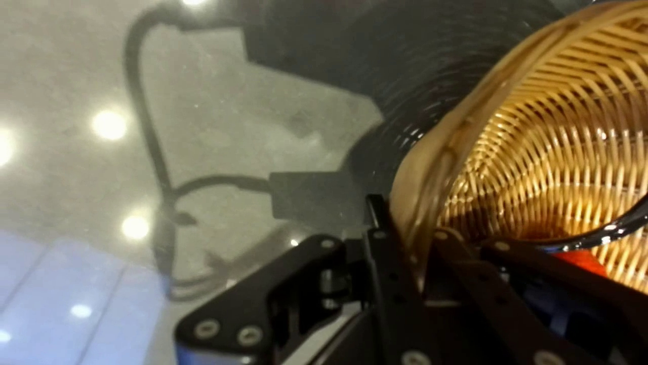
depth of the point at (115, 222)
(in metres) around 0.197 m
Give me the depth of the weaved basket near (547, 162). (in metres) around 0.173 m
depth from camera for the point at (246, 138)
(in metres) around 0.175 m
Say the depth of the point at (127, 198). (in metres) around 0.189 m
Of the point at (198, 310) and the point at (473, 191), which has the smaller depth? the point at (198, 310)
